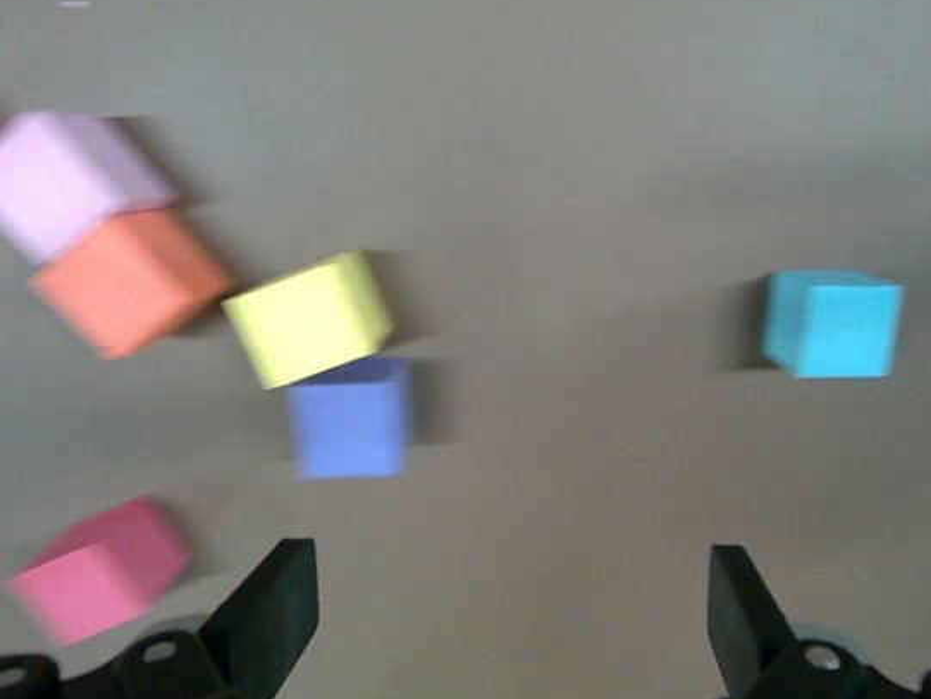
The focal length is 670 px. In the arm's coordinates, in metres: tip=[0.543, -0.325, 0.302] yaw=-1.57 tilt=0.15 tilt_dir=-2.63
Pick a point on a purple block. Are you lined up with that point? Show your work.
Purple block: at (71, 171)
Spot straight below the gripper: (507, 318)
Error right in the image ≈ -0.239 m
Error up in the image ≈ 0.104 m
Image right, in the arm's axes = (cos(yaw), sin(yaw)) = (cos(-1.57), sin(-1.57)) = (0.001, -1.000)
Image up, in the arm's axes = (-sin(yaw), cos(yaw)) = (1.000, 0.001)
Move = error right × image right + error up × image up = -0.239 × (0.001, -1.000) + 0.104 × (1.000, 0.001) = (0.104, 0.239) m
Target = tip + move = (0.543, -0.325) + (0.104, 0.239) = (0.647, -0.086) m
Length of the move = √(0.104² + 0.239²) = 0.261 m
Lined up (within 0.02 m)? 0.261 ≥ 0.02, so no
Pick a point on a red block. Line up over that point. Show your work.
Red block: at (109, 569)
Spot straight below the gripper: (507, 318)
Error right in the image ≈ -0.264 m
Error up in the image ≈ -0.147 m
Image right, in the arm's axes = (cos(yaw), sin(yaw)) = (cos(-1.57), sin(-1.57)) = (0.001, -1.000)
Image up, in the arm's axes = (-sin(yaw), cos(yaw)) = (1.000, 0.001)
Move = error right × image right + error up × image up = -0.264 × (0.001, -1.000) + (-0.147) × (1.000, 0.001) = (-0.147, 0.264) m
Target = tip + move = (0.543, -0.325) + (-0.147, 0.264) = (0.396, -0.061) m
Length of the move = √((-0.147)² + 0.264²) = 0.302 m
Lined up before the move (within 0.02 m)? 0.302 ≥ 0.02, so no
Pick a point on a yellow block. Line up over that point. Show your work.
Yellow block: at (315, 319)
Spot straight below the gripper: (507, 318)
Error right in the image ≈ -0.113 m
Error up in the image ≈ 0.016 m
Image right, in the arm's axes = (cos(yaw), sin(yaw)) = (cos(-1.57), sin(-1.57)) = (0.001, -1.000)
Image up, in the arm's axes = (-sin(yaw), cos(yaw)) = (1.000, 0.001)
Move = error right × image right + error up × image up = -0.113 × (0.001, -1.000) + 0.016 × (1.000, 0.001) = (0.016, 0.113) m
Target = tip + move = (0.543, -0.325) + (0.016, 0.113) = (0.559, -0.212) m
Length of the move = √(0.016² + 0.113²) = 0.114 m
Lined up before the move (within 0.02 m)? 0.114 ≥ 0.02, so no
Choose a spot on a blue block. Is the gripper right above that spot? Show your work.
Blue block: at (832, 326)
Spot straight below the gripper: (507, 318)
Error right in the image ≈ 0.202 m
Error up in the image ≈ 0.002 m
Image right, in the arm's axes = (cos(yaw), sin(yaw)) = (cos(-1.57), sin(-1.57)) = (0.001, -1.000)
Image up, in the arm's axes = (-sin(yaw), cos(yaw)) = (1.000, 0.001)
Move = error right × image right + error up × image up = 0.202 × (0.001, -1.000) + 0.002 × (1.000, 0.001) = (0.002, -0.202) m
Target = tip + move = (0.543, -0.325) + (0.002, -0.202) = (0.545, -0.527) m
Length of the move = √(0.002² + (-0.202)²) = 0.202 m
Lined up (within 0.02 m)? 0.202 ≥ 0.02, so no
